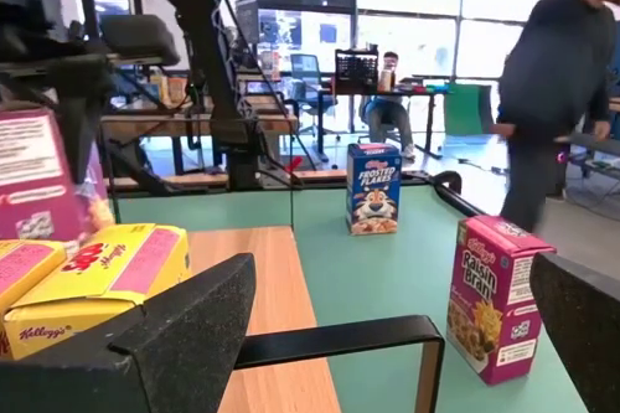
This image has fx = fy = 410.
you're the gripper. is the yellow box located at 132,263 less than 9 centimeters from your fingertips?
no

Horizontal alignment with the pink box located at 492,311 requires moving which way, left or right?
right

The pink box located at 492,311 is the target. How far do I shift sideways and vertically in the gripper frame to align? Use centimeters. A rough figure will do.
9 right, then 13 down

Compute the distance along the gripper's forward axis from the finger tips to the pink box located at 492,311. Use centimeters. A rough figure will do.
17

